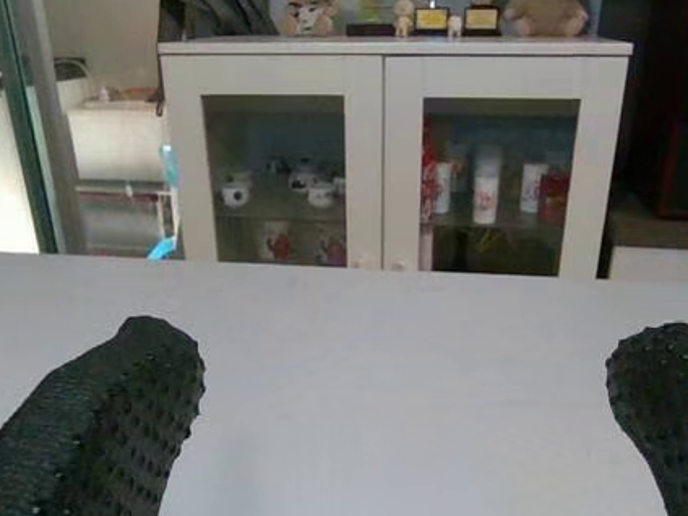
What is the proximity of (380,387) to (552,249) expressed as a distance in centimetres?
70.4

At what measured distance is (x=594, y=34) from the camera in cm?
107.7

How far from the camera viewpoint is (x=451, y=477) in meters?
0.309

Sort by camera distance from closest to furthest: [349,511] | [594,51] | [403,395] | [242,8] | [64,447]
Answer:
[64,447] → [349,511] → [403,395] → [594,51] → [242,8]

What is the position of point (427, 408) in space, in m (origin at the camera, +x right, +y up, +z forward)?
(0.047, -0.085, 0.365)

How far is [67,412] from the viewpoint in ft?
0.230

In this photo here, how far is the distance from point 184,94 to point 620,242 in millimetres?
687

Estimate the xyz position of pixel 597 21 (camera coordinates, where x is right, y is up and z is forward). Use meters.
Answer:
(0.418, 0.388, 1.071)

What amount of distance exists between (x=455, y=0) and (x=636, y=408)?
1.111m

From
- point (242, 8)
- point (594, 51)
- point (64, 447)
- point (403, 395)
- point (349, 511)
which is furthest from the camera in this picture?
point (242, 8)

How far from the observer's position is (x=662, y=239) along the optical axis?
3.069 ft

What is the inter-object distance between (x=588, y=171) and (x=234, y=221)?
56.3 cm

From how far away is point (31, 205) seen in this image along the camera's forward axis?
4.443ft

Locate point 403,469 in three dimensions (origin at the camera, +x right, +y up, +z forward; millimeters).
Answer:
(29, -105, 316)

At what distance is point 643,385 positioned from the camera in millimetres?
96

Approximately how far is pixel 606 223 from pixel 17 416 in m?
1.029

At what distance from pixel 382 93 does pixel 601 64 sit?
306 mm

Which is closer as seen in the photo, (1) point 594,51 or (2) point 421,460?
(2) point 421,460

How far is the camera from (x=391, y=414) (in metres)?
0.359

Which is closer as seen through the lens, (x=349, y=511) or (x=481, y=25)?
(x=349, y=511)

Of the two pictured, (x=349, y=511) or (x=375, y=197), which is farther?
(x=375, y=197)

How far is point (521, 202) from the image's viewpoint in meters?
1.021

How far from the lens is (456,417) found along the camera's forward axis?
0.354 meters
